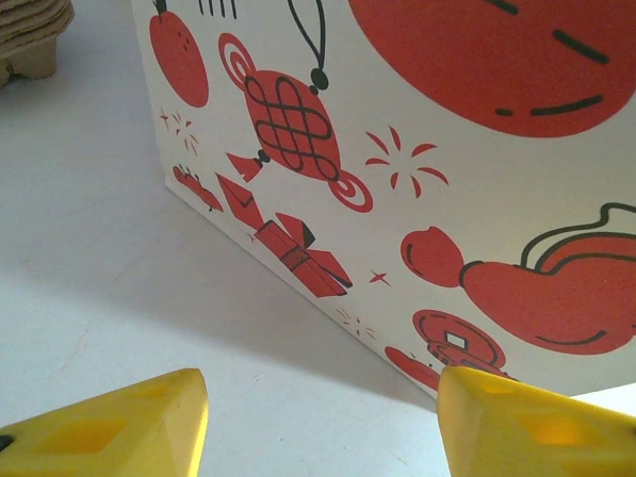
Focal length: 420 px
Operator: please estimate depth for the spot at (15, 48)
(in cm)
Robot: About 22.3 centimetres.
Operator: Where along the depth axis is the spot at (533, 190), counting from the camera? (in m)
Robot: About 0.093 metres.
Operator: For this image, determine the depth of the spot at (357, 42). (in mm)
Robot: About 87 millimetres.
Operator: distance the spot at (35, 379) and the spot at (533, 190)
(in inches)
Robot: About 8.1 inches.
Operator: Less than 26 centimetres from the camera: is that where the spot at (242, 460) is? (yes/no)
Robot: Yes.
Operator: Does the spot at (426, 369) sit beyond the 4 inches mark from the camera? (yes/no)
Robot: Yes.
